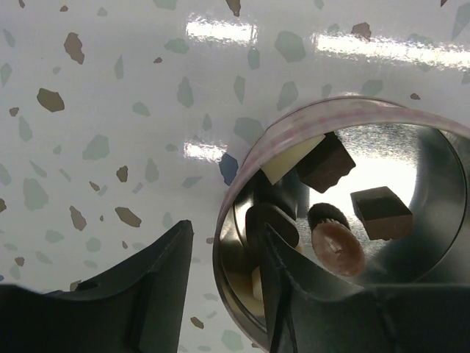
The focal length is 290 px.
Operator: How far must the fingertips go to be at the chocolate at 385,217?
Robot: Approximately 8.3cm.
